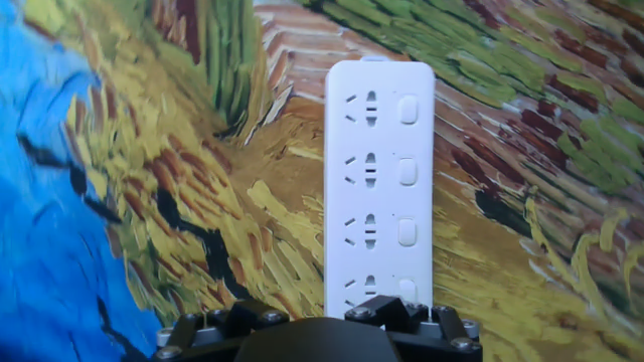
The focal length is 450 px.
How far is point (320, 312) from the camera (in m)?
0.337
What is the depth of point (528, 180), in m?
0.347
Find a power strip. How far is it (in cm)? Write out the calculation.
Pixel: (378, 120)
Endpoints: (325, 187), (431, 188)
Size in the image = √((431 - 325)² + (188 - 187)²) = 106 px
True size ≈ 7.3 cm
Distance from the camera = focal length × true size / size in the image = 450 × 7.3 / 106 = 31.0 cm
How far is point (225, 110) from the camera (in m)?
0.324
